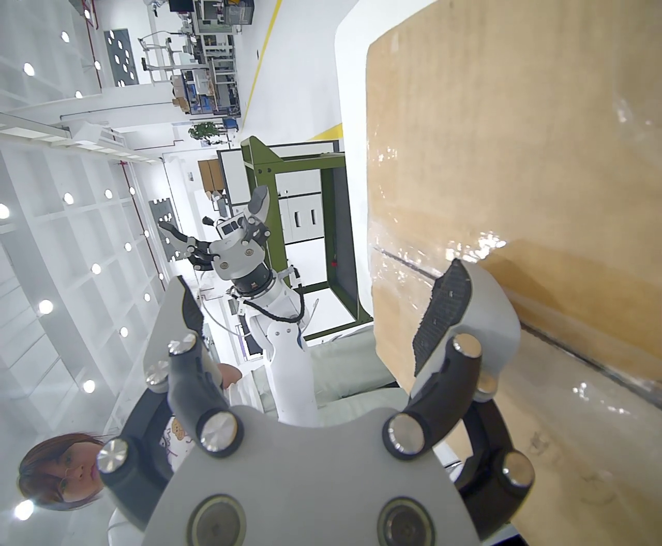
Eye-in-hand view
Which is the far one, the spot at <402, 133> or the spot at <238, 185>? I'd go with the spot at <238, 185>.
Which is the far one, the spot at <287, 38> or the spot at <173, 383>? I'd go with the spot at <287, 38>.
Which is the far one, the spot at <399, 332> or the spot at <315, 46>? I'd go with the spot at <315, 46>.
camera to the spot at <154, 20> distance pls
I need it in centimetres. I'd estimate 408 cm.
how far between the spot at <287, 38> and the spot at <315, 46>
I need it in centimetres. Around 73 cm, point to point.
